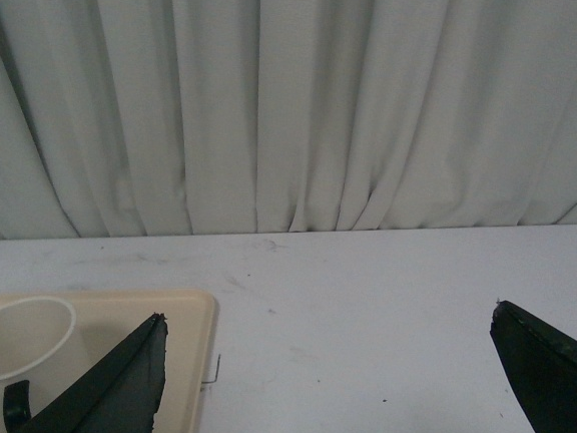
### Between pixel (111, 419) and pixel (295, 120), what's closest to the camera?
Pixel (111, 419)

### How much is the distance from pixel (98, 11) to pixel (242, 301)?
14.3 in

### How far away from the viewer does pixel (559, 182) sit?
23.4 in

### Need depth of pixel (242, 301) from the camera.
19.0 in

